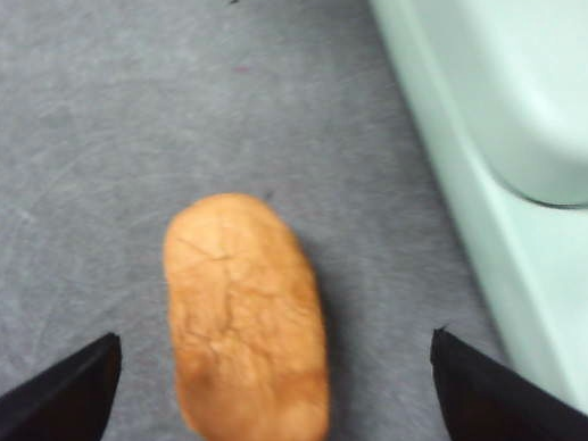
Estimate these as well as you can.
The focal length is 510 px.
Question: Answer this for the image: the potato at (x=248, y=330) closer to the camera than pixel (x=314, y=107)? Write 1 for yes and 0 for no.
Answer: 1

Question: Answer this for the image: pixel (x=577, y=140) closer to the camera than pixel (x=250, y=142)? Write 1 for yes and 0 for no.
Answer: 1

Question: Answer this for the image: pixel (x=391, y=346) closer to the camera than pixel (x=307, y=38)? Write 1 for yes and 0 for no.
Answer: 1

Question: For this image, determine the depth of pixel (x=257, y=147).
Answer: 23.2 cm.

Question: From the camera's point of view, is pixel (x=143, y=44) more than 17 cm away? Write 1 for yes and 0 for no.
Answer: 1

